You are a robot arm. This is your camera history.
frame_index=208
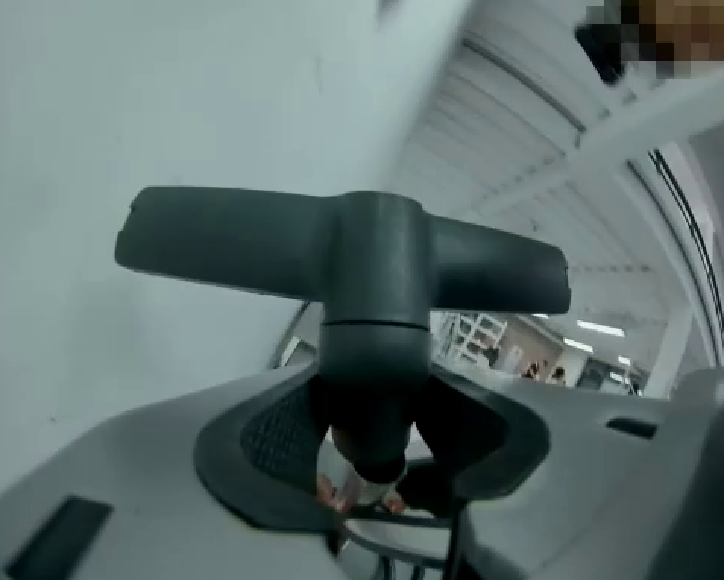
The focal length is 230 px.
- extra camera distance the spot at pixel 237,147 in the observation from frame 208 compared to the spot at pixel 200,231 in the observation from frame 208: 100 mm.
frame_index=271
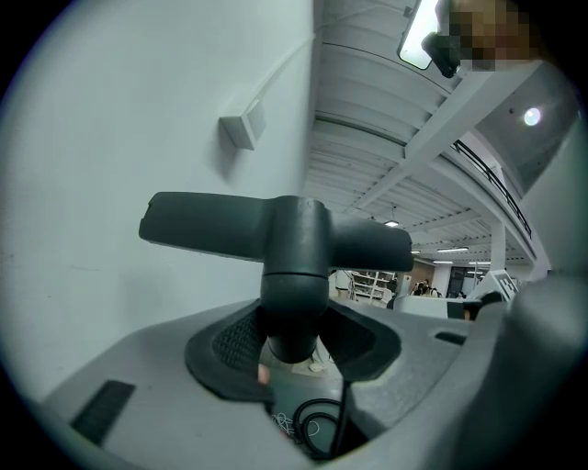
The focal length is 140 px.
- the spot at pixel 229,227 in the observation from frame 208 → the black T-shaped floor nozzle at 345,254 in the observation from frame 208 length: 45 mm.
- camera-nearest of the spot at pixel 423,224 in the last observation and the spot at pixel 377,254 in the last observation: The spot at pixel 377,254 in the last observation.
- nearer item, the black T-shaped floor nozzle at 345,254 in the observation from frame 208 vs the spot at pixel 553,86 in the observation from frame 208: The black T-shaped floor nozzle at 345,254 in the observation from frame 208.
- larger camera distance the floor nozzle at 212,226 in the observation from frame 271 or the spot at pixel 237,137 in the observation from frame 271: The spot at pixel 237,137 in the observation from frame 271.
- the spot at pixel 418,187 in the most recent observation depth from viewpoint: 1722 mm.
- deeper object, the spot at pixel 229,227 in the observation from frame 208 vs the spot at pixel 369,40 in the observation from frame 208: The spot at pixel 369,40 in the observation from frame 208.
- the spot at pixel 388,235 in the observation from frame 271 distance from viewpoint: 98 mm.
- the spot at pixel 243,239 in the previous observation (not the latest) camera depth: 78 mm.
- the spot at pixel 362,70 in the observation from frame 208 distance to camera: 265 mm.
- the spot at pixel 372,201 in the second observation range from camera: 2582 mm.
